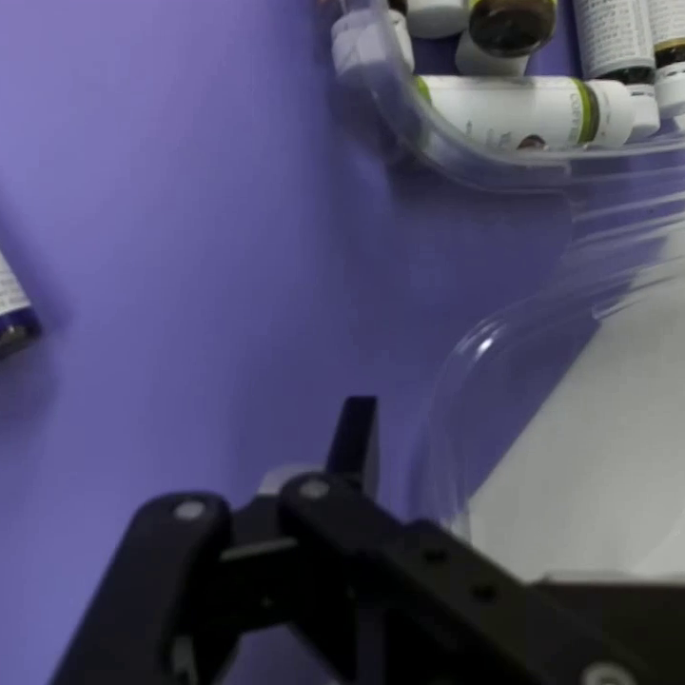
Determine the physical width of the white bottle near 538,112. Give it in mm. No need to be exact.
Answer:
20 millimetres.
